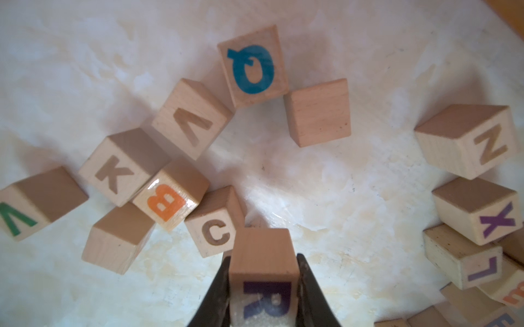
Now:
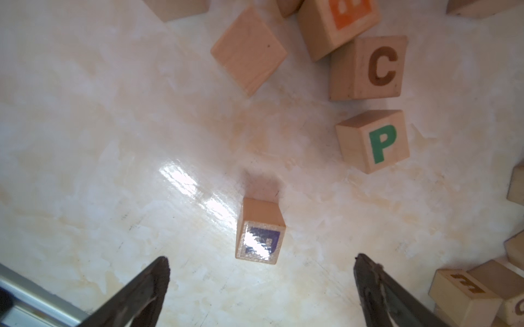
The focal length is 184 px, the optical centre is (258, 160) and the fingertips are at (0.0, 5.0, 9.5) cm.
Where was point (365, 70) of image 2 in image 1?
[203, 239]
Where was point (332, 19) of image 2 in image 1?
[157, 216]
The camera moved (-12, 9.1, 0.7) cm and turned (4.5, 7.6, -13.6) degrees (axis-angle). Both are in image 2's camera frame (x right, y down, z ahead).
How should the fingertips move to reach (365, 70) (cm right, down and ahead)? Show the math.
In image 1: (203, 239)
Lens distortion: small
With the camera's turn undone = (203, 239) rotated by (-4.5, -7.6, 13.6) degrees = (152, 242)
Shift in x = 152 − 365 = -213 px
Pixels from centre = 152 − 258 = -106 px
Depth = (focal length × move right − pixels from centre × move ahead) / shift = (184 × (-12) − (-106) × 0.7) / (-213) = (-2208 − (-74.2)) / (-213) = -2133.8 / (-213) = 10.0 cm
Right of the camera ≈ 5.9 cm
Down from the camera ≈ -4.6 cm
Offset = (right, down, depth) − fingertips = (5.9, -4.6, 10.0) − (0.0, 5.0, 9.5) = (5.9, -9.6, 0.5) cm
If I closed now, would that point be between the fingertips? no
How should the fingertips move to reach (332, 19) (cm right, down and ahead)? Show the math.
In image 1: (157, 216)
Lens distortion: small
With the camera's turn undone = (157, 216) rotated by (-4.5, -7.6, 13.6) degrees = (106, 206)
Shift in x = 106 − 332 = -226 px
Pixels from centre = 106 − 258 = -152 px
Depth = (focal length × move right − pixels from centre × move ahead) / shift = (184 × (-12) − (-152) × 0.7) / (-226) = (-2208 − (-106.4)) / (-226) = -2101.6 / (-226) = 9.3 cm
Right of the camera ≈ 3.8 cm
Down from the camera ≈ -6.7 cm
Offset = (right, down, depth) − fingertips = (3.8, -6.7, 9.3) − (0.0, 5.0, 9.5) = (3.8, -11.7, -0.2) cm
If I closed now, would that point be between the fingertips? no
